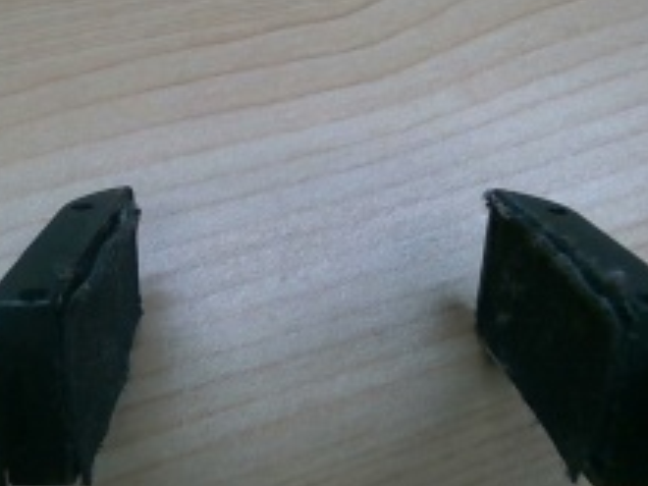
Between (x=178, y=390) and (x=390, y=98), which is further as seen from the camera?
(x=390, y=98)

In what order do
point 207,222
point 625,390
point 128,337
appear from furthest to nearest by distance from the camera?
point 207,222
point 128,337
point 625,390

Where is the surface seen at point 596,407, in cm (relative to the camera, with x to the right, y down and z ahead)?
(2.9, 1.7, 7.3)

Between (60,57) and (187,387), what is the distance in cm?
7.6

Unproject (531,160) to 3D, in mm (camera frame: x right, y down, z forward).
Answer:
(40, -16, 129)

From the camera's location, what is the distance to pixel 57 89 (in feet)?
0.410

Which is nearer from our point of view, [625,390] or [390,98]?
[625,390]

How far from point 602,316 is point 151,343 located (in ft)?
0.223

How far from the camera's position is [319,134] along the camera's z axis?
0.127m

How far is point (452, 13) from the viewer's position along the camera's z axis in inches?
5.68

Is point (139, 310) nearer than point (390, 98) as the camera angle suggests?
Yes

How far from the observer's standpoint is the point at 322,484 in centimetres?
10.0

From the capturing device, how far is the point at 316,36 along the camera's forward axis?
0.138 meters

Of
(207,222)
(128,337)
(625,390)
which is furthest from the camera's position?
(207,222)

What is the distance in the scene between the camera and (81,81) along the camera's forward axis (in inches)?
4.97

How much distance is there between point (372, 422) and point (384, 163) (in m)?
0.049

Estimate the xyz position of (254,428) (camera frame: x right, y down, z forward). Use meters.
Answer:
(-0.011, 0.029, 0.102)

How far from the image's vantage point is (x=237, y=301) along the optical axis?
11.0 cm

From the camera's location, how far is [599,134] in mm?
133

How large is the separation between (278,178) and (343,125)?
0.059ft

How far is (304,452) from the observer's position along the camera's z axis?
3.98 inches
